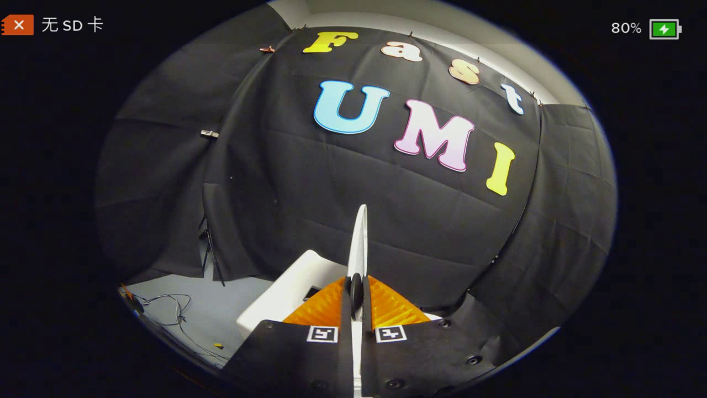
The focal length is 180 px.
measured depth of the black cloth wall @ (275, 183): 854 mm
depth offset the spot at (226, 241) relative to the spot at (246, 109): 162 mm
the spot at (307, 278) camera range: 408 mm
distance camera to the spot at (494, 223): 792 mm
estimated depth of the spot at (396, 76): 691 mm
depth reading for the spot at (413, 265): 893 mm
